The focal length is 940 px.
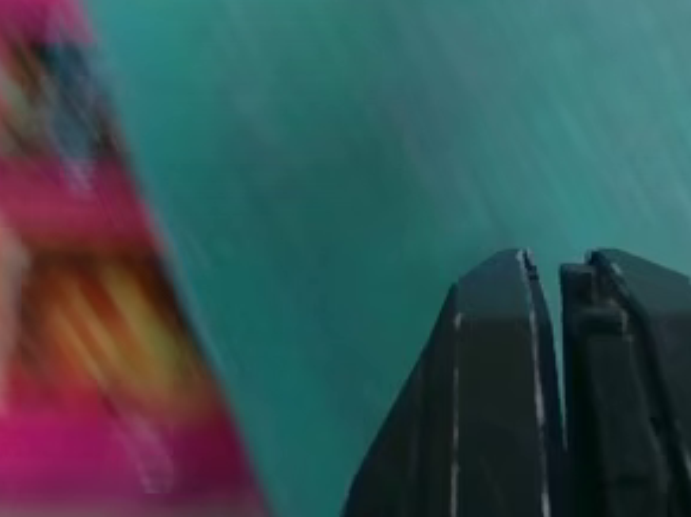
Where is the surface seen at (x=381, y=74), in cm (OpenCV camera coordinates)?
(0.5, -2.5, 12.6)

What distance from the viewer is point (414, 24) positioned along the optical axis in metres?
0.129

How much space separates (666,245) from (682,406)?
0.061 meters

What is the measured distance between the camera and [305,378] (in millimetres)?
112

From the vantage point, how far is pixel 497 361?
72 millimetres

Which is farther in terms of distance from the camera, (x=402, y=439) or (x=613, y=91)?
(x=613, y=91)

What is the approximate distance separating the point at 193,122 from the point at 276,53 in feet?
0.048

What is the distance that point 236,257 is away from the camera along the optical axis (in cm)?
11.6

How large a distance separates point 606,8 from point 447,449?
8.9cm

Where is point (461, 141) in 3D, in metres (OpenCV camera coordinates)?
(0.016, -0.016, 0.124)

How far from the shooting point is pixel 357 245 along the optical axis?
0.118 metres

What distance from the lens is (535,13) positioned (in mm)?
131

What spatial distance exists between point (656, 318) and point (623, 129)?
2.36 inches

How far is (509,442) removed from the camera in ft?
0.215

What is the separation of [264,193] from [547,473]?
65 millimetres

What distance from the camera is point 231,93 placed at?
0.124 m

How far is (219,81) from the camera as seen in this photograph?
12.4 cm

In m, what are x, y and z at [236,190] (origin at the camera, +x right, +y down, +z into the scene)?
(-0.013, -0.009, 0.119)

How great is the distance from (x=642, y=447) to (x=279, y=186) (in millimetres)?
66

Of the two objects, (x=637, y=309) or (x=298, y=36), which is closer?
(x=637, y=309)
